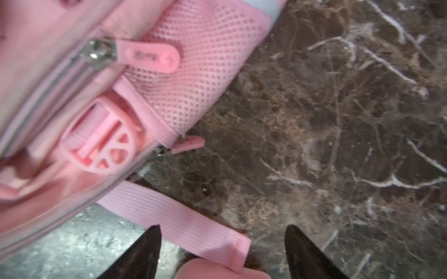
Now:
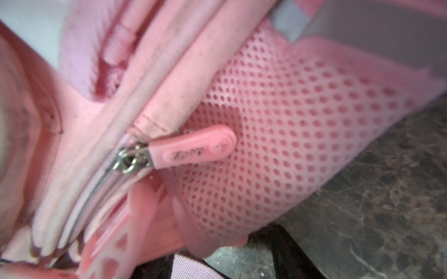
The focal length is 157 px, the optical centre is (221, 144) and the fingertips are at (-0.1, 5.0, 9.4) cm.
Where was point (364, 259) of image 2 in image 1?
[268, 163]
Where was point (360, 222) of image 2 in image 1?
[263, 139]
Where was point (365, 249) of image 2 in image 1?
[268, 156]
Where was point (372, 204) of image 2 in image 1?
[268, 126]
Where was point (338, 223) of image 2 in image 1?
[251, 141]
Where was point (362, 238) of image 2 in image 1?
[266, 149]
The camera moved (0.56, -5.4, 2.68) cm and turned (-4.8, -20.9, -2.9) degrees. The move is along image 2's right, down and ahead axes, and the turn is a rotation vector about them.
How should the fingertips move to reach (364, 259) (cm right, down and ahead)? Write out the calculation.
In image 1: (268, 163)
Lens distortion: small
With the camera's turn undone = (268, 163) rotated by (4.8, 20.9, 2.9) degrees = (340, 157)
Disparity in y = 157 − 259 = -102 px
Pixels from centre = 157 − 144 = 13 px
Depth = (focal length × move down − pixels from centre × move ahead) / disparity = (157 × (-5.4) − 13 × 2.68) / (-102) = (-847.8 − 34.84) / (-102) = -882.64 / (-102) = 8.7 cm
Right of the camera ≈ 7.9 cm
Down from the camera ≈ 6.0 cm
From the fingertips = (right, down, depth) − fingertips = (7.9, 6.0, 8.7) − (-0.1, 5.0, 9.4) = (8.0, 1.0, -0.7) cm
Would the fingertips close on that exact spot? no
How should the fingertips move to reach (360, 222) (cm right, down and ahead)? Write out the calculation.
In image 1: (263, 139)
Lens distortion: small
With the camera's turn undone = (263, 139) rotated by (4.8, 20.9, 2.9) degrees = (336, 128)
Disparity in y = 128 − 222 = -94 px
Pixels from centre = 128 − 144 = -16 px
Depth = (focal length × move down − pixels from centre × move ahead) / disparity = (157 × (-5.4) − (-16) × 2.68) / (-94) = (-847.8 − (-42.88)) / (-94) = -804.92 / (-94) = 8.6 cm
Right of the camera ≈ 7.6 cm
Down from the camera ≈ 4.0 cm
From the fingertips = (right, down, depth) − fingertips = (7.6, 4.0, 8.6) − (-0.1, 5.0, 9.4) = (7.7, -1.0, -0.8) cm
Would the fingertips close on that exact spot? no
